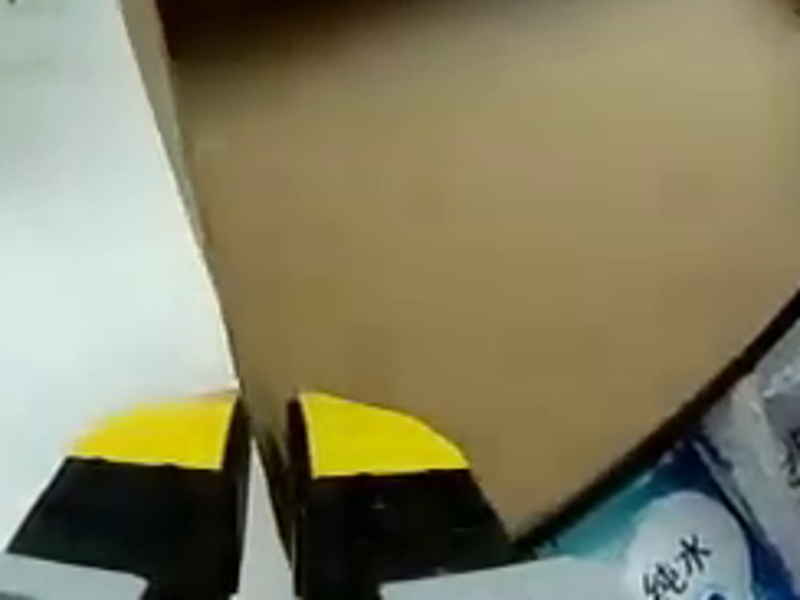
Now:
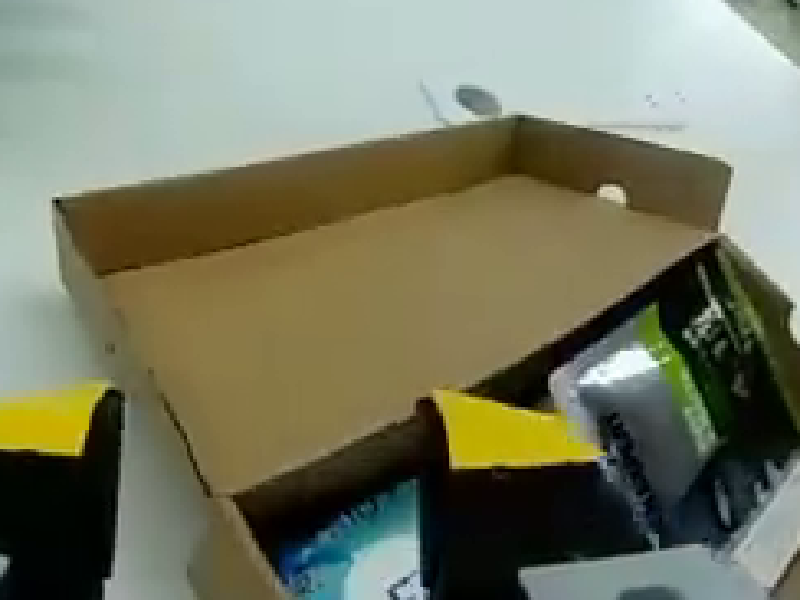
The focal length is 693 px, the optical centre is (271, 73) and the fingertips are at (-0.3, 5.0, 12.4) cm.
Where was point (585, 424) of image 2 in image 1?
[769, 440]
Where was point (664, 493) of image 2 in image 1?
out of view
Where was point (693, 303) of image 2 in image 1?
out of view
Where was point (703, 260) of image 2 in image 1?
out of view
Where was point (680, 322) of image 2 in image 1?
out of view
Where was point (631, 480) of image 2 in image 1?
out of view
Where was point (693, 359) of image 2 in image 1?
out of view
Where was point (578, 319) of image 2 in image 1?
[761, 321]
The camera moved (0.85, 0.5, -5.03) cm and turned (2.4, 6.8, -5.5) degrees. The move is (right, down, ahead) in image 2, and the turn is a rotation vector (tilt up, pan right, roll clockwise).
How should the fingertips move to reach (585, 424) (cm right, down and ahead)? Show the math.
In image 1: (769, 440)
Lens distortion: too large to triangulate
Estimated depth ≈ 20.9 cm
Right of the camera ≈ 11.4 cm
Down from the camera ≈ 12.7 cm
From the fingertips = (right, down, depth) - fingertips = (11.4, 12.7, 20.9) - (-0.3, 5.0, 12.4) = (11.7, 7.7, 8.5) cm
Would closing now pinch that exact spot? no
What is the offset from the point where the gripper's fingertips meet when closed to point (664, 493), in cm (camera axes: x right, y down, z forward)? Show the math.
In image 1: out of view, so can't triangulate
Estimated depth ≈ 19.8 cm
Right of the camera ≈ 15.1 cm
Down from the camera ≈ 16.2 cm
From the fingertips = (right, down, depth) - fingertips = (15.1, 16.2, 19.8) - (-0.3, 5.0, 12.4) = (15.4, 11.2, 7.4) cm
Would closing now pinch that exact spot? no
